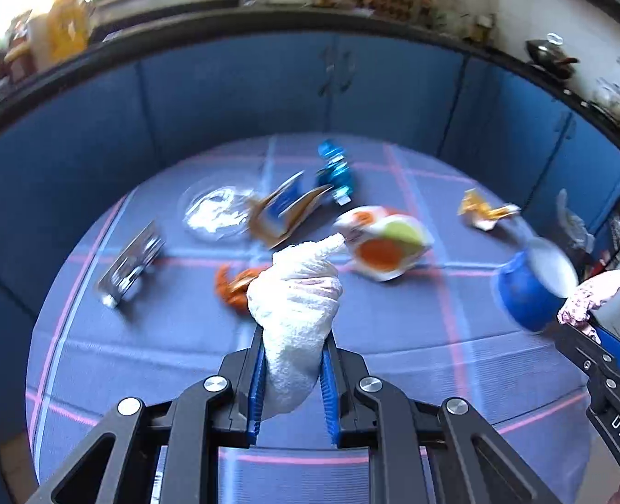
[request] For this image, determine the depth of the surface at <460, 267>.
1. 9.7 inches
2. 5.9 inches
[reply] 1
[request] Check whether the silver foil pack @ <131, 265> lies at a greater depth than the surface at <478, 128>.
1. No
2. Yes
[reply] 1
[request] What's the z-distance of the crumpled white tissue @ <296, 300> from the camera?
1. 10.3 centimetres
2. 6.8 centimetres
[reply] 1
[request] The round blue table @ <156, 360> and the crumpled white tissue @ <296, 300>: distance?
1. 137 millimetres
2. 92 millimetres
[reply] 1
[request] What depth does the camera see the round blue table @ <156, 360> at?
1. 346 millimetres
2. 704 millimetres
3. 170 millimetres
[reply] 3
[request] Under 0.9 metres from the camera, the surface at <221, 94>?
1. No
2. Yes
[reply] 2
